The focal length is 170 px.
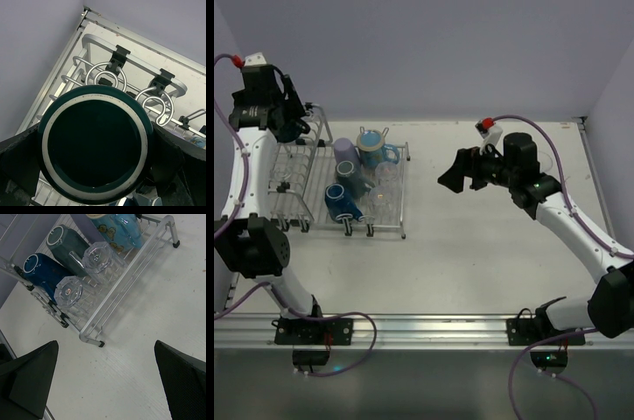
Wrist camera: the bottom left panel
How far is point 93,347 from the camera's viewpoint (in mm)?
426

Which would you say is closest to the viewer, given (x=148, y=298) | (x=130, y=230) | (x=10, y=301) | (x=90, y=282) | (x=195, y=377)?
(x=195, y=377)

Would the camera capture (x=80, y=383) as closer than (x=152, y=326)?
No

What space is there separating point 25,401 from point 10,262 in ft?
1.843

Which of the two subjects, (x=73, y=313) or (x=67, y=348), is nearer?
(x=73, y=313)

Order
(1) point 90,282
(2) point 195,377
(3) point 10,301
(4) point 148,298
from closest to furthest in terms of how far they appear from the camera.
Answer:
1. (2) point 195,377
2. (4) point 148,298
3. (1) point 90,282
4. (3) point 10,301

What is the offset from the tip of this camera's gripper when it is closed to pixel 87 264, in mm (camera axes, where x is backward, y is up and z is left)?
(-176, 120, 33)

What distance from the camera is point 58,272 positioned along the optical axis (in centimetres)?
39.7

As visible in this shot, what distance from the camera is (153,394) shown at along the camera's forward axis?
1.077 ft

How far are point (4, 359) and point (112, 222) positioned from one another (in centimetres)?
52.3

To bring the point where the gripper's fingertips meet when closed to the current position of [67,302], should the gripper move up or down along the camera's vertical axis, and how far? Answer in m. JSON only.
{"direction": "up", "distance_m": 0.049}

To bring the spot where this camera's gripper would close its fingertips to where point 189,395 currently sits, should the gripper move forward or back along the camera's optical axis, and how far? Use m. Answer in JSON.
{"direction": "back", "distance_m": 0.065}

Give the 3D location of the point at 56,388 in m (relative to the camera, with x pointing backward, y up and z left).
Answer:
(-0.448, -0.191, 0.124)

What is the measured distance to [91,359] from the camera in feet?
1.375

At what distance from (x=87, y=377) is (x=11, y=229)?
0.378 m

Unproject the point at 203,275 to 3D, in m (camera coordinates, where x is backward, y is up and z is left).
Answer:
(-0.342, 0.085, -0.207)

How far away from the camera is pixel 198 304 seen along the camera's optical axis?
332mm

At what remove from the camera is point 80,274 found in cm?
43.2

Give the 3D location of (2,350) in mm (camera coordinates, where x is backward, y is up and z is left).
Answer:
(-578, -115, 343)

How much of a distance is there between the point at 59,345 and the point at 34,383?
0.391 metres

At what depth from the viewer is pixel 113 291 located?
1.063 ft

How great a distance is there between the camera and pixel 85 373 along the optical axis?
417mm

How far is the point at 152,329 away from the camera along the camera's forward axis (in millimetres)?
365

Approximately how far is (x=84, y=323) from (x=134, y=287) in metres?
0.161

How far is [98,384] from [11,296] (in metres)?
0.503

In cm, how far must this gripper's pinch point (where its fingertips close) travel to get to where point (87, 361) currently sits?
29.2

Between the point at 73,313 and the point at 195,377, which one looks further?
the point at 73,313
